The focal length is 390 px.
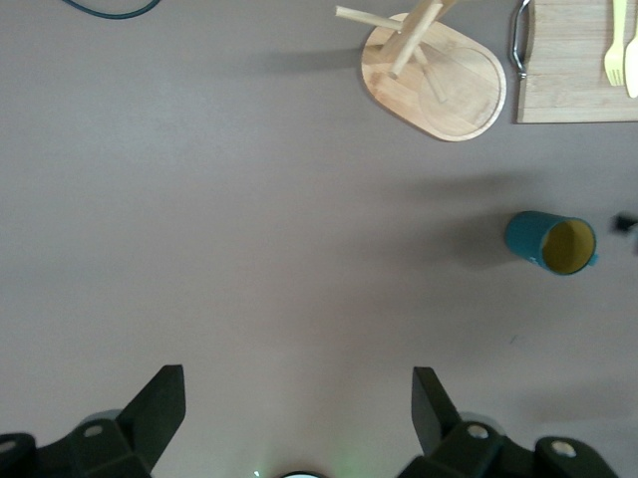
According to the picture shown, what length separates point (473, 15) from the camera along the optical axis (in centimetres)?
53.8

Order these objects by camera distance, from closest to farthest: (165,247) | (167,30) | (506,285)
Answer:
(167,30) → (165,247) → (506,285)

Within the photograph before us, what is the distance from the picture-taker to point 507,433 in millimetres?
711

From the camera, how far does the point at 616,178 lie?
605 mm

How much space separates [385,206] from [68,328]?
21.45 inches

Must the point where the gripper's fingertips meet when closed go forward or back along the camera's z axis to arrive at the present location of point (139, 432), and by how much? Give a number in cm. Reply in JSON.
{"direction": "back", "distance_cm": 4.9}

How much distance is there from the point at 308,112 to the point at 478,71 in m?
0.248

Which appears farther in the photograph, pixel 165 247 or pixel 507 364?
pixel 507 364

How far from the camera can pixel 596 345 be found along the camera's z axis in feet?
2.214

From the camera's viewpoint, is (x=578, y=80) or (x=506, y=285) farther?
(x=506, y=285)

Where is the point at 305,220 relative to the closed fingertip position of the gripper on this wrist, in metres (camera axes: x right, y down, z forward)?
(-0.015, -0.097, 0.432)

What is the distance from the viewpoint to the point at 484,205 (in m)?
0.605

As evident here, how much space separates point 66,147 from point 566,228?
735 mm

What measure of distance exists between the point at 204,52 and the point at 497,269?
55.6 centimetres

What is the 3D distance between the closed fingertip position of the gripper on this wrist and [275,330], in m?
0.485

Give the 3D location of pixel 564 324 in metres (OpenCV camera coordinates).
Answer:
(0.419, 0.140, 0.662)

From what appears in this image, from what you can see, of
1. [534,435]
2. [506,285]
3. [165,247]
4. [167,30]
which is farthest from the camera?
[534,435]

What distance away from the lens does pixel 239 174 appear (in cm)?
57.5

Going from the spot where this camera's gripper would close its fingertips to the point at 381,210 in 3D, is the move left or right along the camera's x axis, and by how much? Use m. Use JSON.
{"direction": "right", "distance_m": 0.102}

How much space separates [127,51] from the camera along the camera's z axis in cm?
52.8

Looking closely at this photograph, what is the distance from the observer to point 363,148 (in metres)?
0.575

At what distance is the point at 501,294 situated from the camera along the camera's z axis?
0.643m

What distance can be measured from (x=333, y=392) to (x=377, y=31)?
57.4cm

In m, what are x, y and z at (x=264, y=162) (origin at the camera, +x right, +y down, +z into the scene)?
(-0.085, -0.119, 0.572)

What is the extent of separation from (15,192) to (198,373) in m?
0.393

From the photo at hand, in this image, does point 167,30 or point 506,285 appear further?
point 506,285

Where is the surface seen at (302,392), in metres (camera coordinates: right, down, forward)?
(-0.034, 0.260, 0.670)
